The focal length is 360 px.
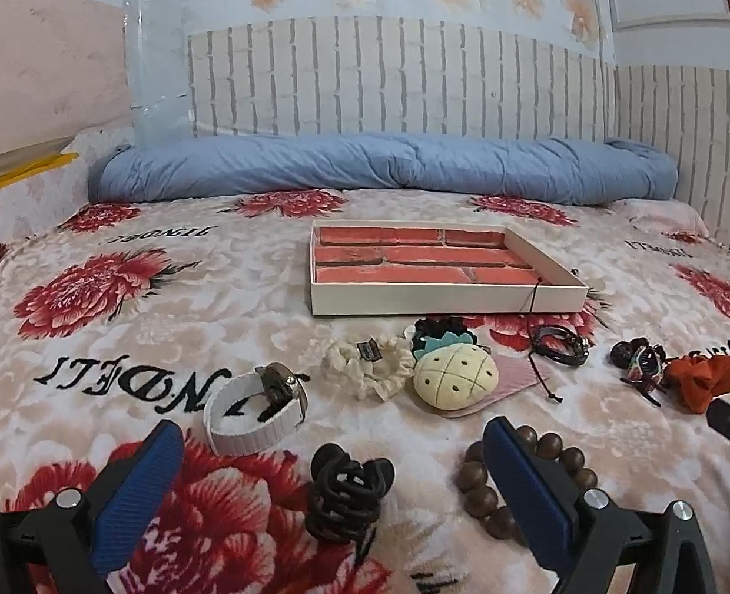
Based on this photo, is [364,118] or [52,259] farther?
[364,118]

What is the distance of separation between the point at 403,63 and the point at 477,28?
1.174 feet

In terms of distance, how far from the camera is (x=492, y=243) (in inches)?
23.32

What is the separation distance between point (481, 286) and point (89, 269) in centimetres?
59.7

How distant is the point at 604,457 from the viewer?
0.197 metres

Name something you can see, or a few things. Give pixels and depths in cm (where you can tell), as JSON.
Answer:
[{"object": "orange scrunchie", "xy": [703, 379]}, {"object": "multicoloured clip", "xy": [641, 361], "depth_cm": 27.7}, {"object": "tray", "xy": [444, 299], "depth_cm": 36.4}, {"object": "dark cord bracelet", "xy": [561, 349]}, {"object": "cream scrunchie", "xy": [370, 365], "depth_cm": 28.6}, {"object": "pineapple-shaped plush", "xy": [455, 379], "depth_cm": 24.0}]

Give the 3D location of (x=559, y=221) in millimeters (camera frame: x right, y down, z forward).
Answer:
(469, -184, 773)

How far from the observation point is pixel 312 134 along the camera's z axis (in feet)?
4.198

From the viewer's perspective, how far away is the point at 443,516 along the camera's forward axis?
17.2cm

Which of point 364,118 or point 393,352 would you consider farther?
point 364,118

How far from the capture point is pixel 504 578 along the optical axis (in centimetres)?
13.2

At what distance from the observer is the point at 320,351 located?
12.43 inches

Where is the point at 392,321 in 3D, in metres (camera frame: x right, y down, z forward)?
(0.028, 0.024, 0.366)

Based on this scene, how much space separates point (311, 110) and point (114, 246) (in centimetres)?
93.1

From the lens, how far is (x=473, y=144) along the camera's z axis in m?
1.023

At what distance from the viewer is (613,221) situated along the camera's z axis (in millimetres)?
890

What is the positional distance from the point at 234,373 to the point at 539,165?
103.5 centimetres

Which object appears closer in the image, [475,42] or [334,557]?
[334,557]
